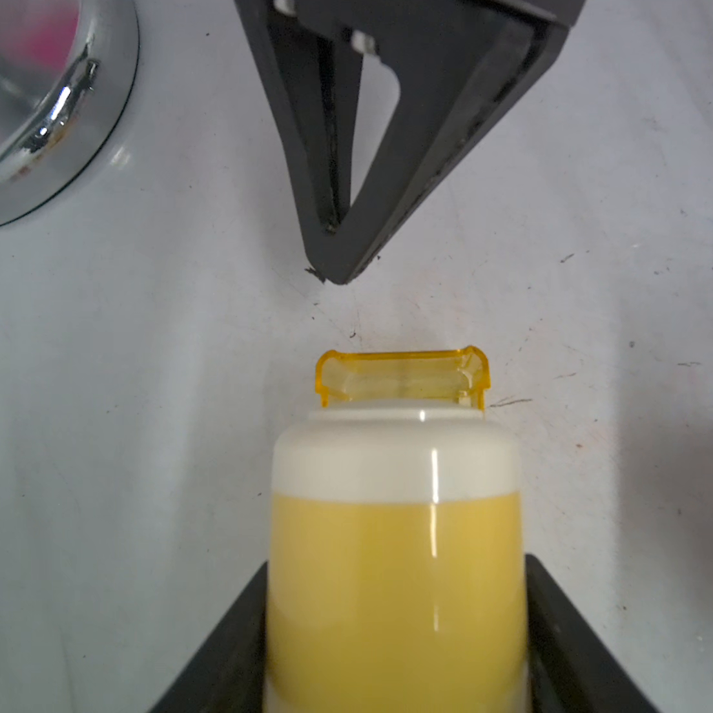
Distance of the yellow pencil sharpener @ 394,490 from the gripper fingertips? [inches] roughly 1.5 inches
